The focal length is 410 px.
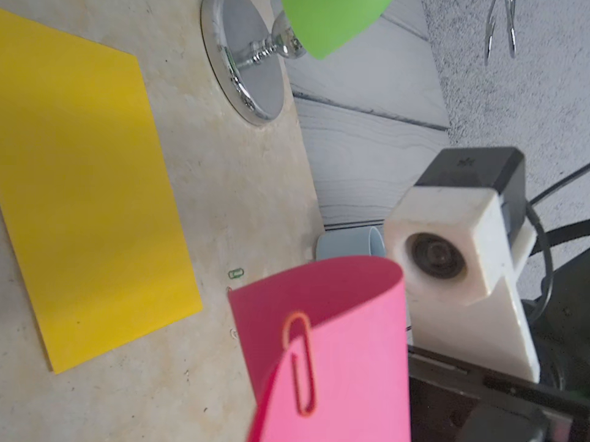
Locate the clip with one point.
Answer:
(301, 365)

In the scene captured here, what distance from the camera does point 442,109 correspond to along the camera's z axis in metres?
0.67

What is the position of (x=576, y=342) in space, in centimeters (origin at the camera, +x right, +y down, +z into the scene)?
(12.6, 5.2, 18.2)

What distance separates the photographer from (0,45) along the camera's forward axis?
257 millimetres

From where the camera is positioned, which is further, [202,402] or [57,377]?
[202,402]

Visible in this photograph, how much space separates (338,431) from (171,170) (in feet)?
1.06

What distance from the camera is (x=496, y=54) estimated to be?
639 millimetres

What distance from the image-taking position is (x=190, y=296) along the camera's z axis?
13.87 inches

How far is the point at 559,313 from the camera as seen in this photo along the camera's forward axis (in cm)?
18.9

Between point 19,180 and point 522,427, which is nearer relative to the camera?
point 522,427

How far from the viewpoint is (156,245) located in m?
0.33

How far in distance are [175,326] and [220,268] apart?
0.09 meters

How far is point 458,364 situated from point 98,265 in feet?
0.76

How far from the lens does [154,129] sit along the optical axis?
1.187ft

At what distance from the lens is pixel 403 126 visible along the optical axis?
68.9 centimetres

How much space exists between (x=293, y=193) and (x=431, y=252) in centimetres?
47.9

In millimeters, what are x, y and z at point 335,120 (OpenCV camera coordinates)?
(67, -151, 716)

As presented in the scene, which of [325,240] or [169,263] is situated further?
[325,240]
